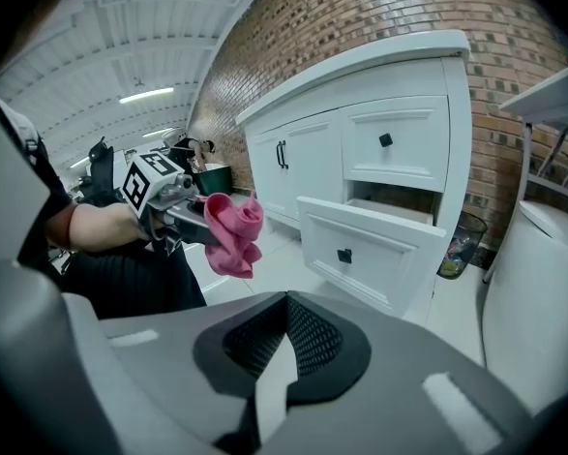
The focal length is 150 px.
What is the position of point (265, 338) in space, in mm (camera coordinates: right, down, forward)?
(-12, 72, 82)

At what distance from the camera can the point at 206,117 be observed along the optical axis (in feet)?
8.794

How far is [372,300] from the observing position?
10.67 inches

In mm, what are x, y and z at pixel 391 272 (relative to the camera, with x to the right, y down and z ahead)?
(192, 83, 222)

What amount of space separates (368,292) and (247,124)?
973mm

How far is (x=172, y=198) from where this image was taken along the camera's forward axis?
183 millimetres

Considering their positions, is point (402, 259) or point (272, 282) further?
point (272, 282)

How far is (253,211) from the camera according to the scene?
0.187 m

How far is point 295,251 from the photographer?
2.785 feet

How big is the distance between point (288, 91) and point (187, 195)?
1.631 ft

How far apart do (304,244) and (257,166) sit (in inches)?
25.31

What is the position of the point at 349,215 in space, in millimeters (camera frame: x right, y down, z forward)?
(116, -21, 244)

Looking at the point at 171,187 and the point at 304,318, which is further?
the point at 171,187

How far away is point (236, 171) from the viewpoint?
2372 mm

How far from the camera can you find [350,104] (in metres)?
0.312

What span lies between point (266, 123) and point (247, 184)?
1688 millimetres

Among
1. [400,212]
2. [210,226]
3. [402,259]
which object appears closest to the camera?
[210,226]

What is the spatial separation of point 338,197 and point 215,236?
43.7 cm

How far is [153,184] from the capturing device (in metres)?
0.142

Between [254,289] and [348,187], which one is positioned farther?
[254,289]

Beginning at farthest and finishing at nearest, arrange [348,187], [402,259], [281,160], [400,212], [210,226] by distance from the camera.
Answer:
[281,160] > [348,187] > [400,212] > [402,259] > [210,226]

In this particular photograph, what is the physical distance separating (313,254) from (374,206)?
9.94 inches

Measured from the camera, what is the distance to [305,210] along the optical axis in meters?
0.333
